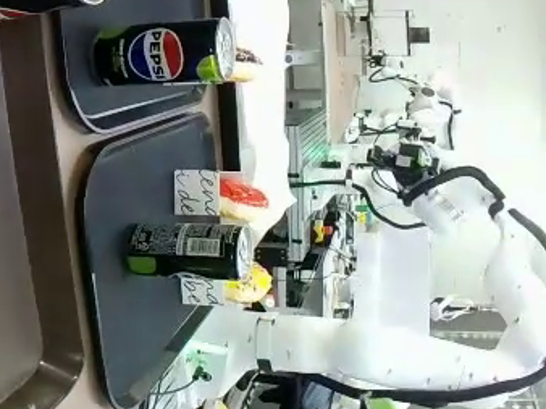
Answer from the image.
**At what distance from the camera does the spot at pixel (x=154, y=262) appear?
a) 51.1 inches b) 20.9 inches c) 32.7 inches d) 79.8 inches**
b

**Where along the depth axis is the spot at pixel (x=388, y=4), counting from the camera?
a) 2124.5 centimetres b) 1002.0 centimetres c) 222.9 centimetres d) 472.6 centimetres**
d

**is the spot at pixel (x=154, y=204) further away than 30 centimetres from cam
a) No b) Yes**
b

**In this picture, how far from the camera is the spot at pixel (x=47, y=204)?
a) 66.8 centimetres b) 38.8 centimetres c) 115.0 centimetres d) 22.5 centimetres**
b

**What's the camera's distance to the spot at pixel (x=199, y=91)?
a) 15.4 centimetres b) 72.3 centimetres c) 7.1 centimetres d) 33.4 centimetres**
b

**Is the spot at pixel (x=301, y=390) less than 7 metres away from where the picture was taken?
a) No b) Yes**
b

